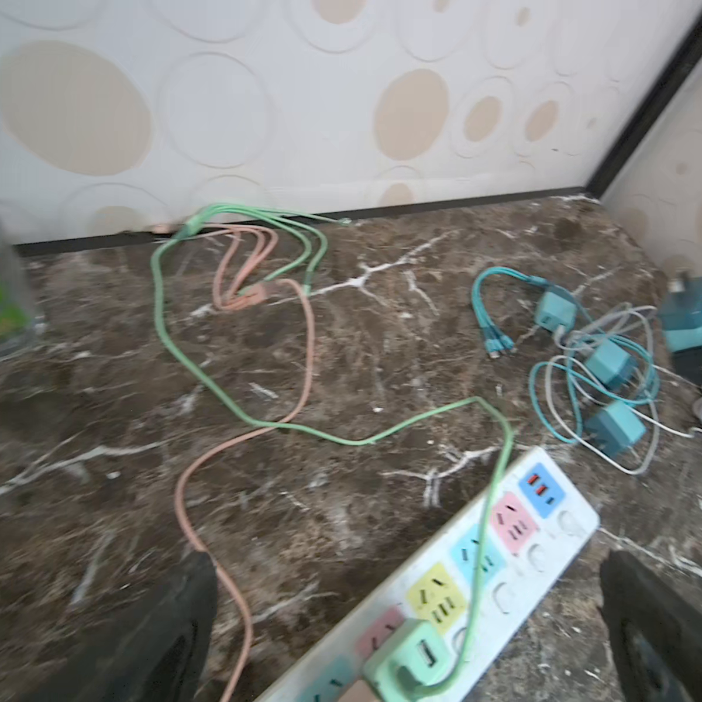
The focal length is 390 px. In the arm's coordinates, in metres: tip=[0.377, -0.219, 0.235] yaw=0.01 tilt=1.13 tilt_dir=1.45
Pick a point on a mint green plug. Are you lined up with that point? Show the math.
Mint green plug: at (411, 661)
Where the gripper would land if lowered vertically: (329, 630)
Offset right in the image: about 0.041 m
Offset up in the image: about -0.015 m
Image right, in the arm's axes = (cos(yaw), sin(yaw)) = (cos(0.01), sin(0.01)) = (1.000, 0.010)
Image up, in the arm's axes = (-sin(yaw), cos(yaw)) = (-0.010, 1.000)
Move = offset right * image right + offset up * image up = 0.041 * (1.000, 0.010) + (-0.015) * (-0.010, 1.000) = (0.041, -0.015) m
New position = tip + move = (0.377, -0.219) + (0.041, -0.015) = (0.418, -0.234) m
Length of the move = sqrt(0.041^2 + (-0.015)^2) = 0.044 m
Lined up (within 0.02 m)? 0.044 >= 0.02, so no
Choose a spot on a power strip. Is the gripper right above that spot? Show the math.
Power strip: at (544, 520)
Where the gripper would land if lowered vertically: (329, 630)
Offset right in the image: about 0.166 m
Offset up in the image: about 0.072 m
Image right, in the arm's axes = (cos(yaw), sin(yaw)) = (cos(0.01), sin(0.01)) = (1.000, 0.010)
Image up, in the arm's axes = (-sin(yaw), cos(yaw)) = (-0.010, 1.000)
Move = offset right * image right + offset up * image up = 0.166 * (1.000, 0.010) + 0.072 * (-0.010, 1.000) = (0.165, 0.074) m
New position = tip + move = (0.377, -0.219) + (0.165, 0.074) = (0.542, -0.145) m
Length of the move = sqrt(0.165^2 + 0.074^2) = 0.181 m
Lined up (within 0.02 m)? 0.181 >= 0.02, so no
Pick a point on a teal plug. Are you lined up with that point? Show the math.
Teal plug: at (614, 427)
Where the gripper would land if lowered vertically: (329, 630)
Offset right in the image: about 0.270 m
Offset up in the image: about 0.164 m
Image right, in the arm's axes = (cos(yaw), sin(yaw)) = (cos(0.01), sin(0.01)) = (1.000, 0.010)
Image up, in the arm's axes = (-sin(yaw), cos(yaw)) = (-0.010, 1.000)
Move = offset right * image right + offset up * image up = 0.270 * (1.000, 0.010) + 0.164 * (-0.010, 1.000) = (0.268, 0.167) m
New position = tip + move = (0.377, -0.219) + (0.268, 0.167) = (0.645, -0.052) m
Length of the move = sqrt(0.268^2 + 0.167^2) = 0.316 m
Lined up (within 0.02 m)? 0.316 >= 0.02, so no
